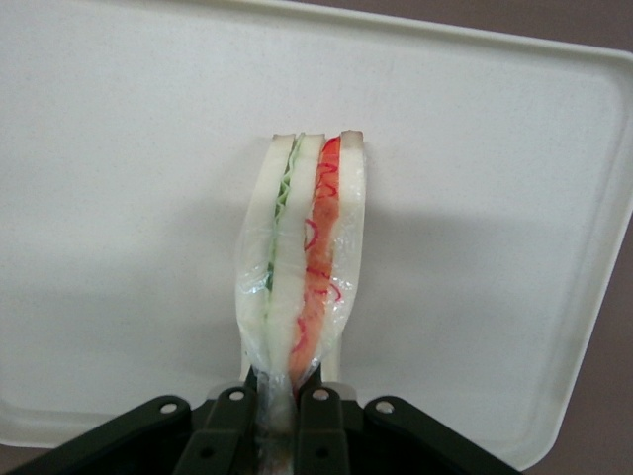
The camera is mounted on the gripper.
Input: Where in the image do you see a sandwich, and how far from the camera (in cm)?
Output: column 302, row 268, 14 cm
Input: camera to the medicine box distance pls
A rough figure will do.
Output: No medicine box in view
Input: Guess how far pixel column 123, row 406 is from the lens. A rough figure will do.
Output: 24 cm
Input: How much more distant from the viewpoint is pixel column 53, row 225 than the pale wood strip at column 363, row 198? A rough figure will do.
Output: Not found
